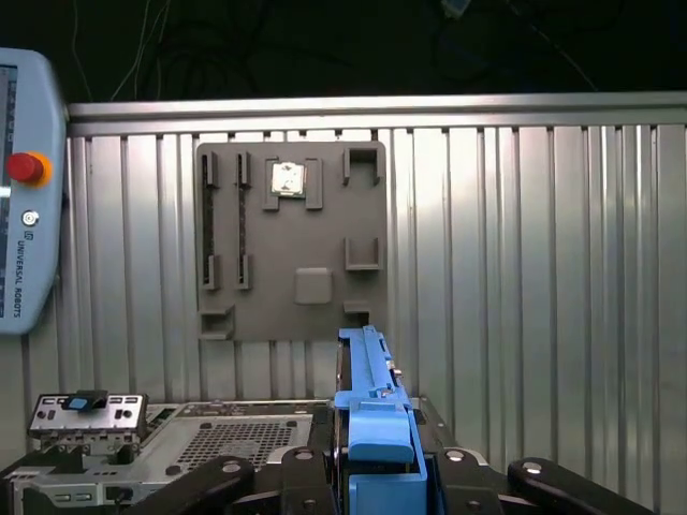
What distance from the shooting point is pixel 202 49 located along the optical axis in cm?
130.0

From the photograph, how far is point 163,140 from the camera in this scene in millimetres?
471

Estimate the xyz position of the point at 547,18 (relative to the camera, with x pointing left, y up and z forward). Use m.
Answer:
(-0.637, 0.763, 1.308)

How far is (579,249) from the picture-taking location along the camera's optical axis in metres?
0.484

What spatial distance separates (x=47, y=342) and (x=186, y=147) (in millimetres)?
270

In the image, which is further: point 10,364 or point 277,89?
point 277,89

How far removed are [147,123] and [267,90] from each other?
36.07 inches

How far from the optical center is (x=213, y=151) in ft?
1.515

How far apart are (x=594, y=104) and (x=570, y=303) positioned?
0.746 feet

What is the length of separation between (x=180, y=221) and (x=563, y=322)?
17.69 inches

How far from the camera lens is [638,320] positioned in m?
0.487

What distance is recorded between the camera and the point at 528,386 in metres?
0.485

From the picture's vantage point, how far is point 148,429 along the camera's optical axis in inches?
15.58

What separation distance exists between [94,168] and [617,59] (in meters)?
1.520

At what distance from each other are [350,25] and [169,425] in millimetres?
1278

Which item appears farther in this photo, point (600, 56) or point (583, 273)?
point (600, 56)

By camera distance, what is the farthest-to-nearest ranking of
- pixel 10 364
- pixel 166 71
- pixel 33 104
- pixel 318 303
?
pixel 166 71, pixel 10 364, pixel 33 104, pixel 318 303

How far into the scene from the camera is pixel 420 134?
47.6cm

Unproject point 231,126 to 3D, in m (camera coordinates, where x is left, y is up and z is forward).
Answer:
(0.125, 0.153, 0.471)

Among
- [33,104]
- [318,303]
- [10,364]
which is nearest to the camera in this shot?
[318,303]

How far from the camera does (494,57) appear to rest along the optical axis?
131.3 cm

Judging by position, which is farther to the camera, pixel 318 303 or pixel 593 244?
pixel 593 244

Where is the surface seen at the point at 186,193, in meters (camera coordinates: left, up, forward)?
(0.176, 0.078, 0.473)
